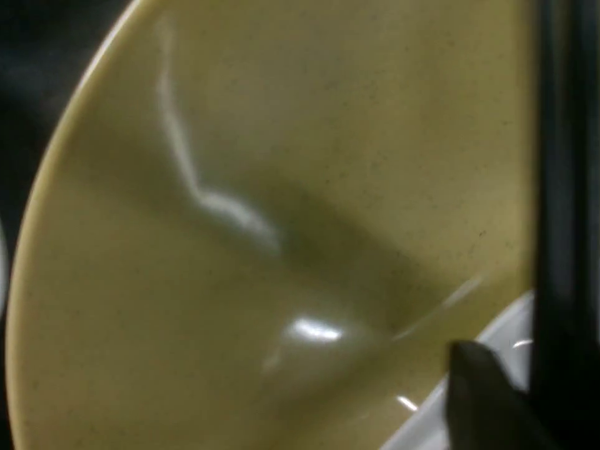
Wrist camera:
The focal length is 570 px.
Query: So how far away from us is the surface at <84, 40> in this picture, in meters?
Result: 0.166 m.
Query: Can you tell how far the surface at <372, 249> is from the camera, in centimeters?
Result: 15.9 cm.
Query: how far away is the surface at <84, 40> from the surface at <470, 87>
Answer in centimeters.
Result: 10.9 cm.
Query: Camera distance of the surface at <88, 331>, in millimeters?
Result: 123 mm.
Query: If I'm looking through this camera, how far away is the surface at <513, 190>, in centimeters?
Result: 15.5 cm.
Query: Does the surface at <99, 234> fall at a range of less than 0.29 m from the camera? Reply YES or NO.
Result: YES.
